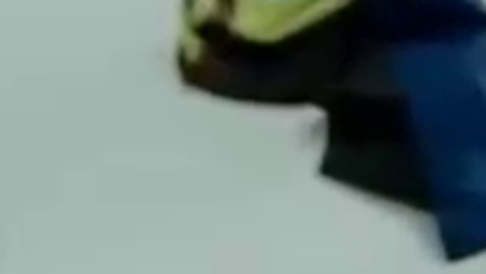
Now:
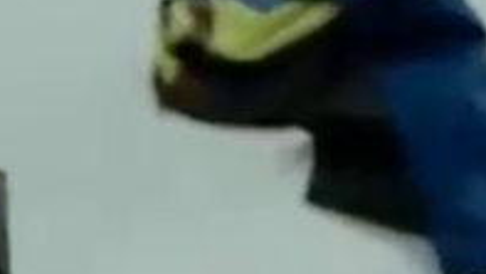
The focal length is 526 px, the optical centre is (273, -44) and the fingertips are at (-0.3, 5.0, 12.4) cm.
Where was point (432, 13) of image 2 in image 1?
[442, 1]
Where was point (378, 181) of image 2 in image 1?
[388, 158]
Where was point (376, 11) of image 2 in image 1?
out of view
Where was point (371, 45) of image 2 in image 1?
[384, 30]
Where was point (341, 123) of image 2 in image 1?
[355, 102]
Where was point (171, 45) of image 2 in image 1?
[195, 26]
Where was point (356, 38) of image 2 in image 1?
[370, 23]
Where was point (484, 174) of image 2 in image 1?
out of view
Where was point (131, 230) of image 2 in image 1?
[153, 201]
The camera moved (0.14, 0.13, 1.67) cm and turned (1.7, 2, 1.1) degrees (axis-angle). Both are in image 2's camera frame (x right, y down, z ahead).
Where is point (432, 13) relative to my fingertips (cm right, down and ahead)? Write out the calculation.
In image 1: (442, 1)
Lens distortion: small
Without the rotation = (442, 1) rotated by (-1.7, -2, -1.1) degrees = (423, 13)
Disparity in x = 423 - 432 = -9 px, too small to triangulate
Depth ≈ 33.1 cm
Right of the camera ≈ 10.4 cm
Down from the camera ≈ 3.7 cm
From the fingertips = (right, down, depth) - fingertips = (10.4, 3.7, 33.1) - (-0.3, 5.0, 12.4) = (10.7, -1.3, 20.7) cm
Between the fingers? no
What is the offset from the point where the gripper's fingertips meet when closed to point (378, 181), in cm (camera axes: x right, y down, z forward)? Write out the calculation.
In image 1: (388, 158)
Lens distortion: too large to triangulate
Depth ≈ 26.9 cm
Right of the camera ≈ 5.8 cm
Down from the camera ≈ 12.5 cm
From the fingertips = (right, down, depth) - fingertips = (5.8, 12.5, 26.9) - (-0.3, 5.0, 12.4) = (6.1, 7.5, 14.5) cm
Between the fingers? no
